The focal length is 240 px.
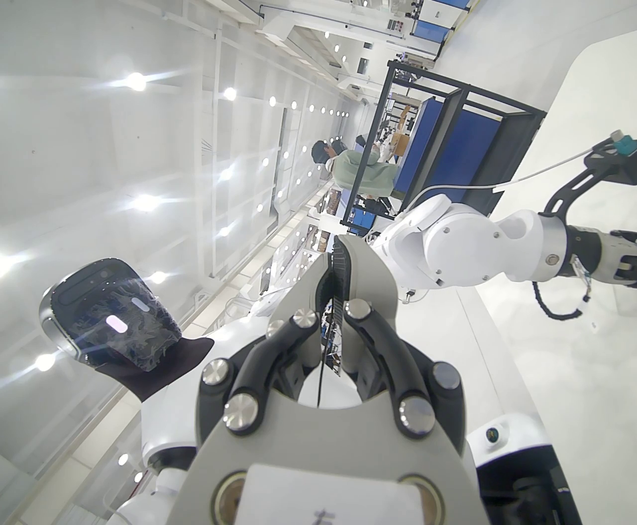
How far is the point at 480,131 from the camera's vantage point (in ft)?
4.620

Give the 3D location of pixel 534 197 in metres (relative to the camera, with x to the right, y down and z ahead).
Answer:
(0.480, -0.128, 0.511)

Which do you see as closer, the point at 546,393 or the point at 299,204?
the point at 546,393

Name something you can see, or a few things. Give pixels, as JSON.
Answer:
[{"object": "thin dark strand", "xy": [320, 384]}]

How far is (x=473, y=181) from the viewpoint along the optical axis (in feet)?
4.926

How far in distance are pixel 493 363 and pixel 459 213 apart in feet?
5.062

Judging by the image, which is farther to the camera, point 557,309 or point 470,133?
point 470,133

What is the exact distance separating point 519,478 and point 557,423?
0.695m

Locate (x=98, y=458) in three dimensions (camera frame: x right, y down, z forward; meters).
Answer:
(-2.958, 2.688, 2.677)

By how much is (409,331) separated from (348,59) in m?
6.595

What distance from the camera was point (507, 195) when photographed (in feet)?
2.036

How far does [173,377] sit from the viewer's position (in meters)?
0.414

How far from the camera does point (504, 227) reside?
0.828ft

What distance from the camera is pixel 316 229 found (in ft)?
20.707

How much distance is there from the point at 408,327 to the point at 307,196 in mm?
4774

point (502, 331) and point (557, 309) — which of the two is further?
point (502, 331)

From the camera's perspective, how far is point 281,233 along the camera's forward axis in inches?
243.87

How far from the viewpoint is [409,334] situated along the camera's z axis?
106.57 inches
